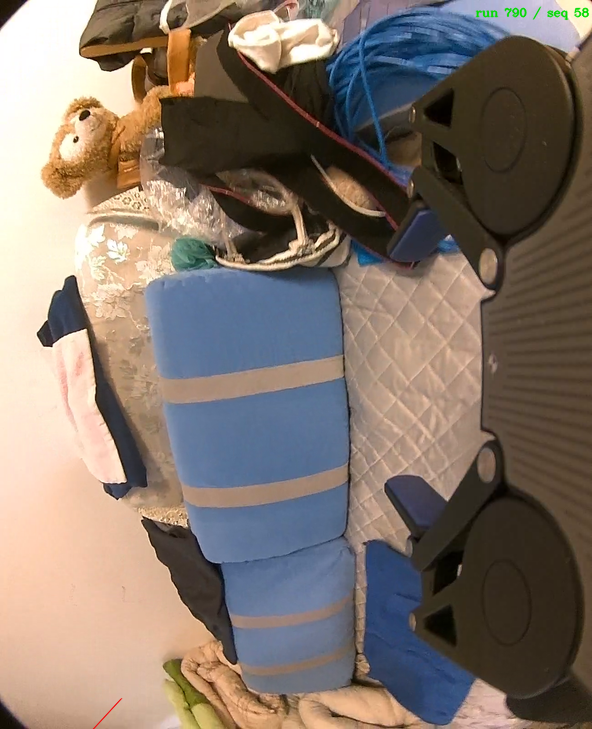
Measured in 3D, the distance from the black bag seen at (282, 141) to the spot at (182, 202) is 20.7 centimeters.
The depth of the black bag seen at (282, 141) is 37.6 centimeters.
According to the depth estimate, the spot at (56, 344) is 53.6 centimeters from the camera.
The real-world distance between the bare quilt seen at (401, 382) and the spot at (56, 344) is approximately 65.1 centimeters.
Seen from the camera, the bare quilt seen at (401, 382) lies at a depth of 53.3 centimeters.
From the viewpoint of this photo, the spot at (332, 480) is 65.4 centimeters away.
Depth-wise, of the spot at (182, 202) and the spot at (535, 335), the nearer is the spot at (535, 335).
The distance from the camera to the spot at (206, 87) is 39.8 centimeters.
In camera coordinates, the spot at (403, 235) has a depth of 10.8 centimeters.
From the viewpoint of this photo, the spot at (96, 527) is 74.7 centimeters away.
